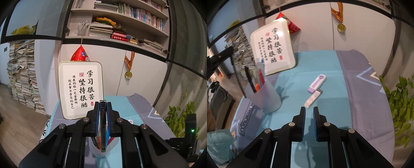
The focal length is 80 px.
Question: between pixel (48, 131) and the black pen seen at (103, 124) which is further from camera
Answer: pixel (48, 131)

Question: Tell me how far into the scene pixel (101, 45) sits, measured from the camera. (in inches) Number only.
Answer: 22.0

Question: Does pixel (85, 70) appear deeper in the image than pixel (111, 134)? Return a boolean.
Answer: True

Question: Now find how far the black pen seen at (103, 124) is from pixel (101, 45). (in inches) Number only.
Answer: 22.7

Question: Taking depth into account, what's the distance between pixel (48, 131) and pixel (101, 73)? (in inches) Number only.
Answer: 13.3

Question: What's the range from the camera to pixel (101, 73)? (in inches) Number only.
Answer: 14.1

